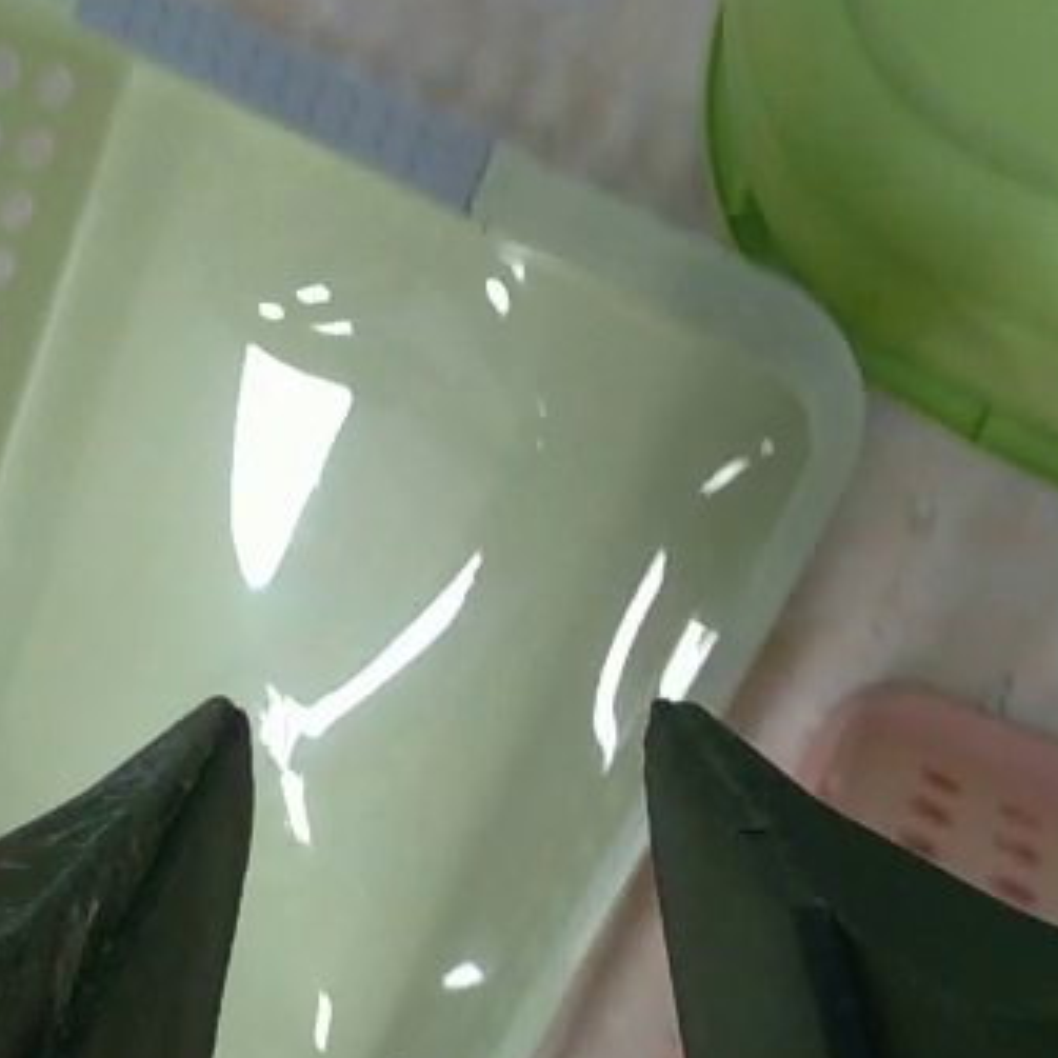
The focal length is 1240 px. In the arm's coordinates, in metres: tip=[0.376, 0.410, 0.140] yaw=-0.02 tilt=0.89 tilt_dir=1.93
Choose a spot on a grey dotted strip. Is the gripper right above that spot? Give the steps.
Grey dotted strip: at (187, 36)
Spot straight below the gripper: (693, 620)
Error right in the image ≈ -0.059 m
Error up in the image ≈ 0.097 m
Image right, in the arm's axes = (cos(yaw), sin(yaw)) = (cos(-0.02), sin(-0.02)) = (1.000, -0.020)
Image up, in the arm's axes = (-sin(yaw), cos(yaw)) = (0.020, 1.000)
Move = error right × image right + error up × image up = -0.059 × (1.000, -0.020) + 0.097 × (0.020, 1.000) = (-0.057, 0.098) m
Goal = tip + move = (0.376, 0.410) + (-0.057, 0.098) = (0.319, 0.508) m
Distance to move = √((-0.057)² + 0.098²) = 0.113 m
Lined up (within 0.02 m)? 0.113 ≥ 0.02, so no
